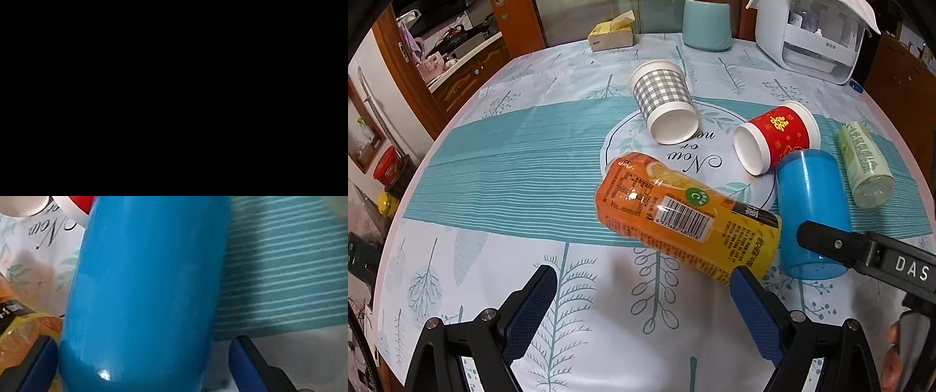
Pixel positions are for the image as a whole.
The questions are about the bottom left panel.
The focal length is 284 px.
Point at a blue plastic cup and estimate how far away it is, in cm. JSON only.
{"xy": [141, 296], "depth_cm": 9.9}
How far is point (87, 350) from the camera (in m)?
0.101
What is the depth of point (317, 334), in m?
0.110
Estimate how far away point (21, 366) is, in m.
0.092
